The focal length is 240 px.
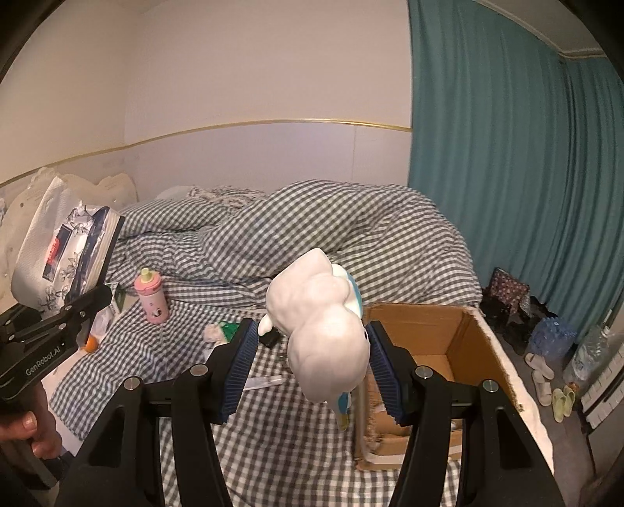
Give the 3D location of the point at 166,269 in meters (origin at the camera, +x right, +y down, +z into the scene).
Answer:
(-0.441, 0.024, 0.637)

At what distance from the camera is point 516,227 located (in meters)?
1.351

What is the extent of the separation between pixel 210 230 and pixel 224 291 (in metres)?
0.178

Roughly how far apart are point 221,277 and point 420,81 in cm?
145.9

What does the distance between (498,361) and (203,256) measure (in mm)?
705

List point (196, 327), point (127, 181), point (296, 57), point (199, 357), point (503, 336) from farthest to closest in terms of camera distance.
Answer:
point (127, 181)
point (503, 336)
point (296, 57)
point (196, 327)
point (199, 357)

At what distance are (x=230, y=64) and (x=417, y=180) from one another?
4.517 feet

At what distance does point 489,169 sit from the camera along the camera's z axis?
1.207 meters

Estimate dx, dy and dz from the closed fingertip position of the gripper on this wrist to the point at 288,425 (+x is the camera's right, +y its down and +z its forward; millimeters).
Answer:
(-43, 254, 226)

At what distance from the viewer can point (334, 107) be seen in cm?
114.5

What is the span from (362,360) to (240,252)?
0.554 metres

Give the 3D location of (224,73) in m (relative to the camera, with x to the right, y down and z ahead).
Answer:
(-0.541, -1.161, 1.078)

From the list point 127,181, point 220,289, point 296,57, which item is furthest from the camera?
point 127,181

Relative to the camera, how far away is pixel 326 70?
1.043m

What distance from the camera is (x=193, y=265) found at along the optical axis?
0.614 meters

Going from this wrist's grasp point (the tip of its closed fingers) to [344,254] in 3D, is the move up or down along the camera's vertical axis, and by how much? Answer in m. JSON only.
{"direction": "up", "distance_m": 0.055}

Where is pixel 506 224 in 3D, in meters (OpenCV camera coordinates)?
(1.460, -0.278, 1.363)

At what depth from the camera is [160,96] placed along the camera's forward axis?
113.9 cm

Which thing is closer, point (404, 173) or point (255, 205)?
point (255, 205)

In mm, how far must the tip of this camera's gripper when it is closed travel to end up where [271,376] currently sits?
381

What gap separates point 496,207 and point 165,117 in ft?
7.928

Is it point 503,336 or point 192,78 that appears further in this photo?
point 503,336

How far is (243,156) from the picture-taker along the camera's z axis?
1.311 metres

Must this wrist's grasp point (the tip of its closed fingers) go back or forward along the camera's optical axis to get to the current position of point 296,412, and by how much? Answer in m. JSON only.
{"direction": "forward", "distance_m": 0.250}

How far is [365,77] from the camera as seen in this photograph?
1039 millimetres

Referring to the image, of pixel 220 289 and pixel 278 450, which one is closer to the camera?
pixel 278 450

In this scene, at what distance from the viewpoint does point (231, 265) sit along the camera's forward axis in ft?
2.005
